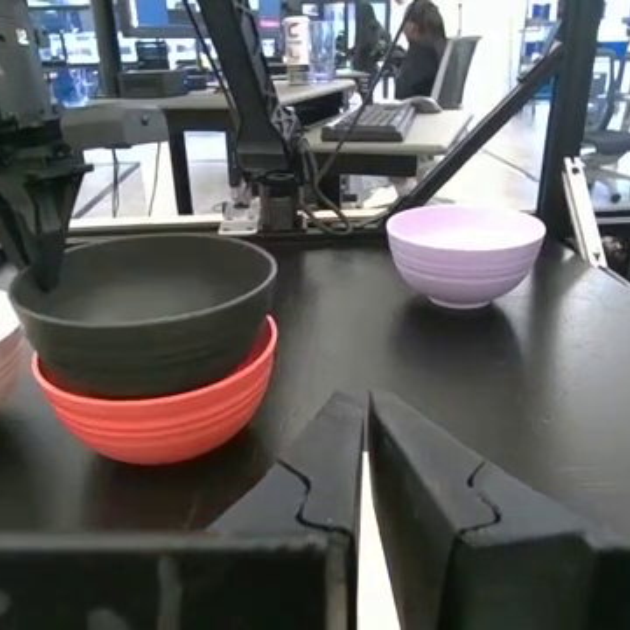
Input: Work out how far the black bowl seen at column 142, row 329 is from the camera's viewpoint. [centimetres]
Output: Somewhere near 27.8 centimetres.
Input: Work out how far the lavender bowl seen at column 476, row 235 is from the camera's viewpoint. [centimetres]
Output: Somewhere near 60.9 centimetres.
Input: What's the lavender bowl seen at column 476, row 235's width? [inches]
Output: About 5.1 inches.
